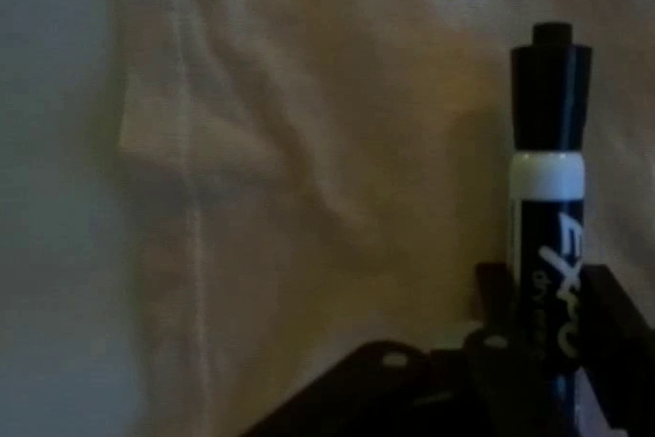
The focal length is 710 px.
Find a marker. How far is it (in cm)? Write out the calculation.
Location: (548, 62)
Opposite edges: (510, 214), (583, 217)
Span in pixels = √((583 - 510)² + (217 - 214)²) = 73 px
Actual span ≈ 1.6 cm
Distance = focal length · actual span / span in pixels = 710 · 1.6 / 73 = 15.6 cm
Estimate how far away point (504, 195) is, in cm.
17.7
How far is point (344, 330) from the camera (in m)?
0.194
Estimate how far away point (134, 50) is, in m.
0.215
